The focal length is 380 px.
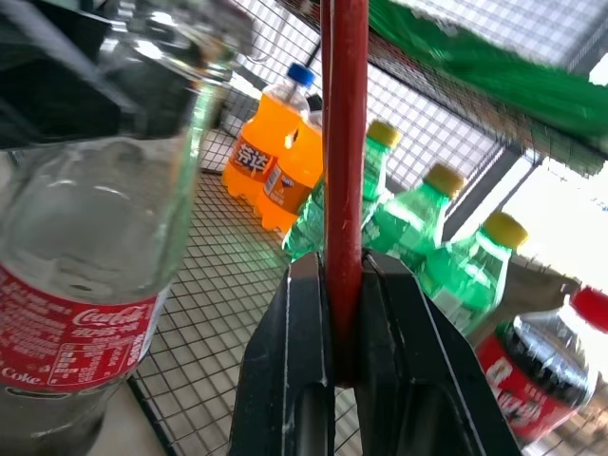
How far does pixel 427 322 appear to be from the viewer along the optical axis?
0.066m

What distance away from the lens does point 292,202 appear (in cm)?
37.6

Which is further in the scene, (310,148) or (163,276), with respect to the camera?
(310,148)

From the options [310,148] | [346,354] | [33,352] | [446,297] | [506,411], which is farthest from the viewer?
[310,148]

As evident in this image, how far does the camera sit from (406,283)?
0.246 ft

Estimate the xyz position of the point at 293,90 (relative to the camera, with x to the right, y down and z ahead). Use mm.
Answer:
(-9, -144, 393)

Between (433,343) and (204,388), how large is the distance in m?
0.184

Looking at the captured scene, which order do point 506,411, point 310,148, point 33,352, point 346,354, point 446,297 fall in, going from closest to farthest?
point 346,354
point 33,352
point 506,411
point 446,297
point 310,148

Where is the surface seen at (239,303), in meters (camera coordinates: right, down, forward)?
(-0.047, 0.057, 0.286)

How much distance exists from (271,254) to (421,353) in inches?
12.32

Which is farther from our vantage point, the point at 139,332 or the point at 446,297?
the point at 446,297

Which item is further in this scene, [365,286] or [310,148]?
[310,148]

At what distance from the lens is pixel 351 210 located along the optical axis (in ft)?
0.233

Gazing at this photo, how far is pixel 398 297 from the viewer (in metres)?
0.071

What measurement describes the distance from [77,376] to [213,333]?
0.134 m

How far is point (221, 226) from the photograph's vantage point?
1.193 feet

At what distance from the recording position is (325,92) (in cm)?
7.5

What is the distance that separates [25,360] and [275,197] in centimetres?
28.5

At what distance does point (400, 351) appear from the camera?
0.201 feet

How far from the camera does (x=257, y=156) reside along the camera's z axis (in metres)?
0.397

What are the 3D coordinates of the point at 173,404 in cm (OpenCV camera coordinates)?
(-6.7, 9.2, 19.5)

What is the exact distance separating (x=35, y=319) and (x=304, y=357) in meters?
0.091

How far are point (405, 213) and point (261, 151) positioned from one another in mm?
170
